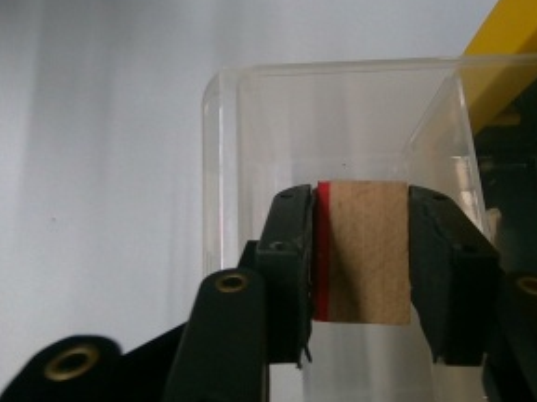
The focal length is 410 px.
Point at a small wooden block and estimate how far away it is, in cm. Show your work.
Pixel: (361, 257)
Opposite edges: (361, 183), (361, 322)
Size in pixels = 322 − 183 = 139 px
Physical size ≈ 2.8 cm
Distance from the camera = focal length × physical size / size in pixels = 410 × 2.8 / 139 = 8.3 cm
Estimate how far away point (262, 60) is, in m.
0.239
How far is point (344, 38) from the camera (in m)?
0.246
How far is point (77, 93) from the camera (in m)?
0.227
